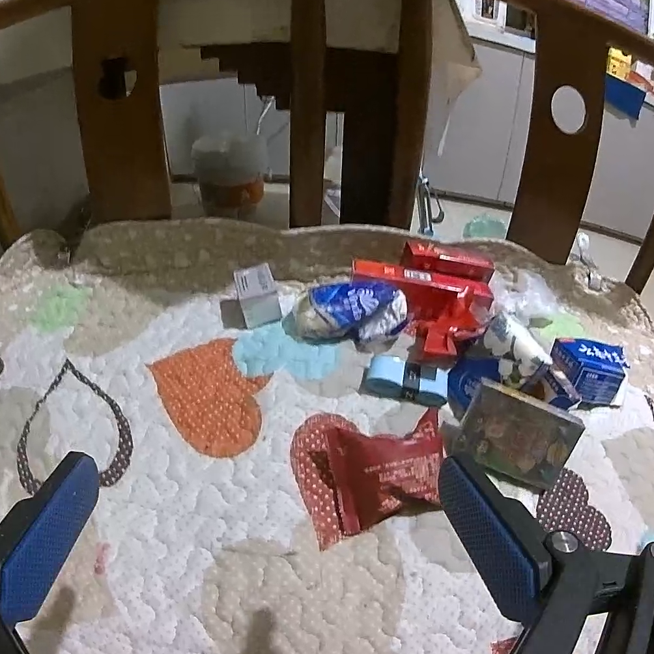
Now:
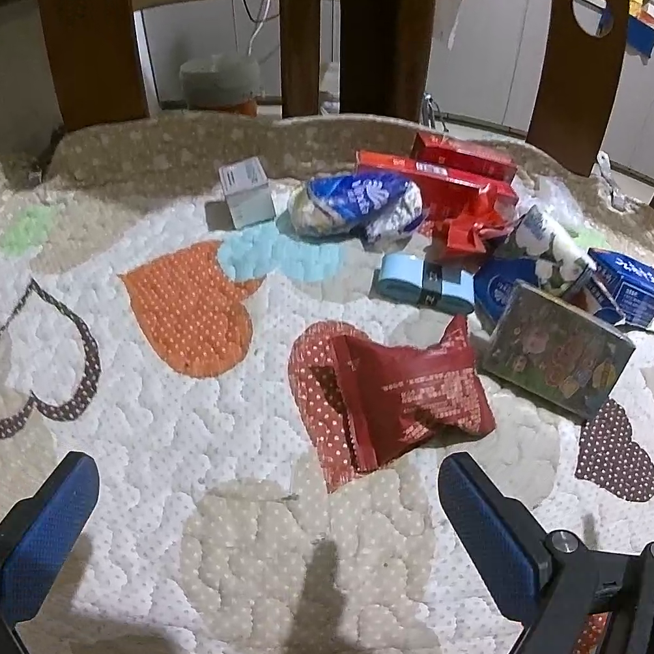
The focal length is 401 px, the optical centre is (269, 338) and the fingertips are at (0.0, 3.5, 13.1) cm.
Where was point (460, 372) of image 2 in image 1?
[427, 457]
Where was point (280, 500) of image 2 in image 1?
[282, 555]
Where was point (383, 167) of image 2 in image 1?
[375, 276]
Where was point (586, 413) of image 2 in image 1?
[544, 484]
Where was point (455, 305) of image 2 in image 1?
[431, 399]
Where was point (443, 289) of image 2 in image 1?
[420, 386]
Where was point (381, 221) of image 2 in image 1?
[371, 326]
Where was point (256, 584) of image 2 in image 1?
[262, 619]
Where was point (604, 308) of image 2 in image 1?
[558, 396]
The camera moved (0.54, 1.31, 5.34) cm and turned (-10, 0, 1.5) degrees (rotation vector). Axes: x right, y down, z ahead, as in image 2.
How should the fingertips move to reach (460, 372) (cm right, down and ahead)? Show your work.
Match in image 1: (427, 457)
Lens distortion: noticeable, but triangulation still works here
With the camera's turn undone = (427, 457) rotated by (10, 0, -1.5) degrees = (424, 380)
Shift in x = 424 − 460 = -36 px
Pixels from centre = 424 − 269 = 155 px
Depth = (focal length × move right − pixels from centre × move ahead) ÷ shift = (401 × 0.54 − 155 × 5.34) ÷ (-36) = (216.54 − 827.7) ÷ (-36) = -611.16 ÷ (-36) = 17.0 cm
Right of the camera ≈ 8.8 cm
Down from the camera ≈ 1.5 cm
From the fingertips = (right, down, depth) − fingertips = (8.8, 1.5, 17.0) − (0.0, 3.5, 13.1) = (8.8, -2.0, 3.9) cm
Between the fingers? no
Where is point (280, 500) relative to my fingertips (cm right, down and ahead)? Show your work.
Match in image 1: (282, 555)
Lens distortion: too large to triangulate
Depth by eye ≈ 17.7 cm
Right of the camera ≈ 0.5 cm
Down from the camera ≈ 7.6 cm
From the fingertips = (right, down, depth) − fingertips = (0.5, 7.6, 17.7) − (0.0, 3.5, 13.1) = (0.5, 4.1, 4.6) cm
Between the fingers? no
